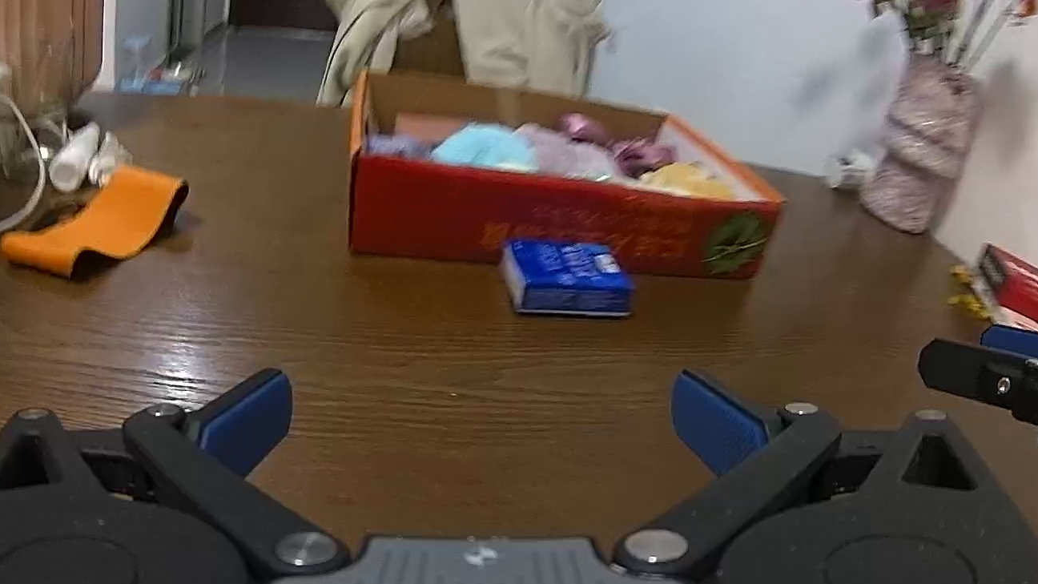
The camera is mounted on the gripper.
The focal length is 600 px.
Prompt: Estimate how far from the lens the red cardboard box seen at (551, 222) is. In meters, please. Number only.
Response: 0.395

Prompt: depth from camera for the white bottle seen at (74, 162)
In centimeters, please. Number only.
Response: 37.4

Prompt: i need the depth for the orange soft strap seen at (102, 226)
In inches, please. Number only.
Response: 13.2

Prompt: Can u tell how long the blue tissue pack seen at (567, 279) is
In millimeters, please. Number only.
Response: 81

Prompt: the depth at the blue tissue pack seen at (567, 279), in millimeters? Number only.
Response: 360

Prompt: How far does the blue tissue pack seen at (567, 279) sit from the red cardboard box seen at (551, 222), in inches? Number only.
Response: 2.0

